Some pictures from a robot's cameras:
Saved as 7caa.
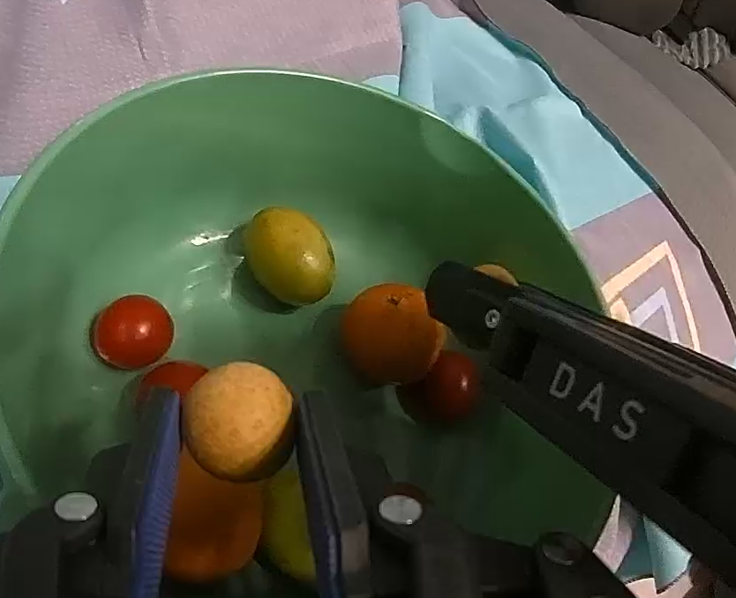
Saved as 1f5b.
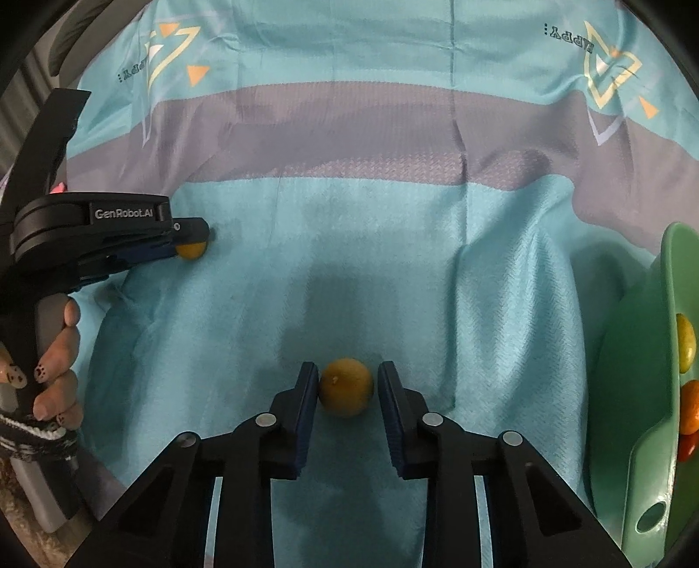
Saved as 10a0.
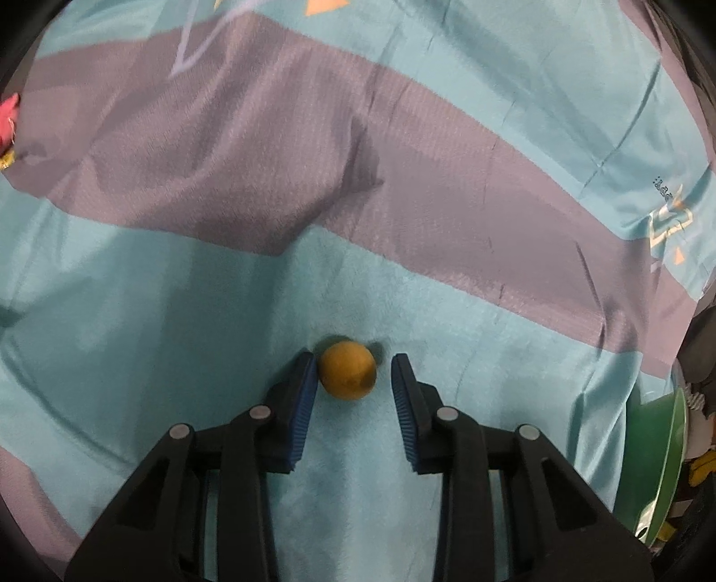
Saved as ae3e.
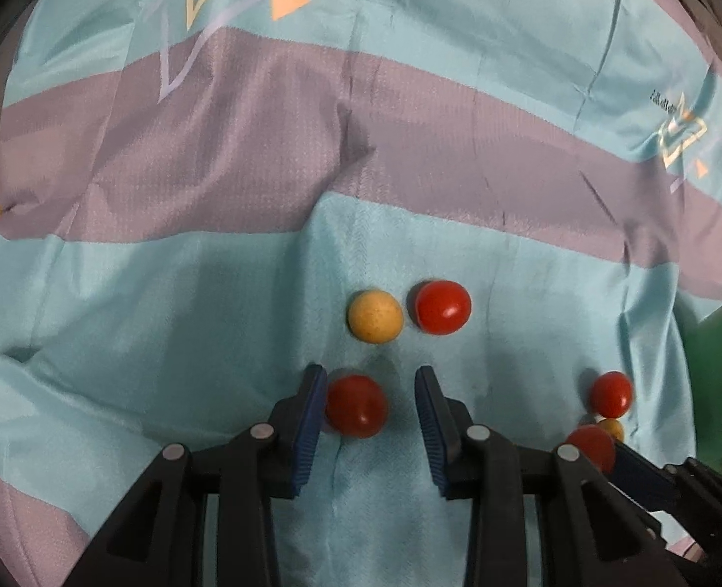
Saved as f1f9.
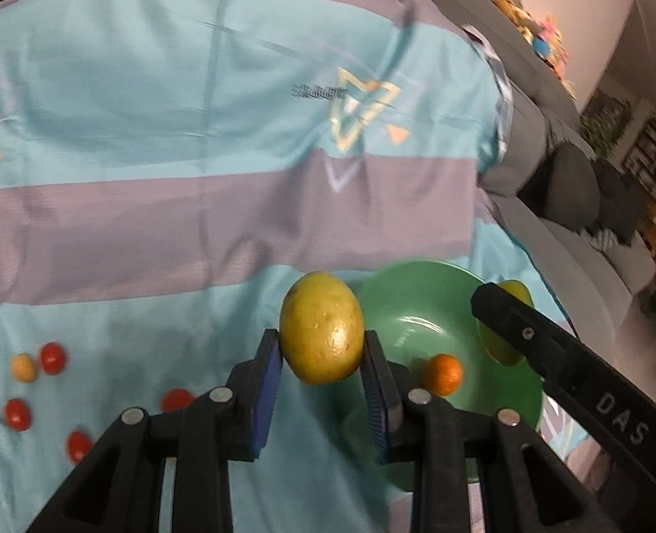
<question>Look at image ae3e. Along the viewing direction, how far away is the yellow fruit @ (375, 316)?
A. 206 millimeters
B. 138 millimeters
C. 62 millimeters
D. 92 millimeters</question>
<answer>B. 138 millimeters</answer>
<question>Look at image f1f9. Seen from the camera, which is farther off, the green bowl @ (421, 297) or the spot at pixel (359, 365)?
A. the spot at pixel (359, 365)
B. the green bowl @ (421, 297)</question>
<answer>B. the green bowl @ (421, 297)</answer>
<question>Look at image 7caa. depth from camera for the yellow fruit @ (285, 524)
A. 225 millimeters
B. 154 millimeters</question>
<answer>B. 154 millimeters</answer>
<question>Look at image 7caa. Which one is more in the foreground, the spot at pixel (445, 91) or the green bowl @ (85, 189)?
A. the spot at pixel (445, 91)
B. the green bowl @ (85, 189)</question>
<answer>B. the green bowl @ (85, 189)</answer>
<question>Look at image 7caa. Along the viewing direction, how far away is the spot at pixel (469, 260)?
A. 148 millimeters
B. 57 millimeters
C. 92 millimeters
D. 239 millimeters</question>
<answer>D. 239 millimeters</answer>
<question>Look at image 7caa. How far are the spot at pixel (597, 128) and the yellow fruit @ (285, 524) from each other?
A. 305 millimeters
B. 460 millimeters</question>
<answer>B. 460 millimeters</answer>
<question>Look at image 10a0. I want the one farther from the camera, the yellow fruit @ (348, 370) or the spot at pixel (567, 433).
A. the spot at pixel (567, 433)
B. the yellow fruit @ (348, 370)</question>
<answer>A. the spot at pixel (567, 433)</answer>
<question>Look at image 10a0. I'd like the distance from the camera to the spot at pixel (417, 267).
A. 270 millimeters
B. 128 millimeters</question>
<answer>B. 128 millimeters</answer>
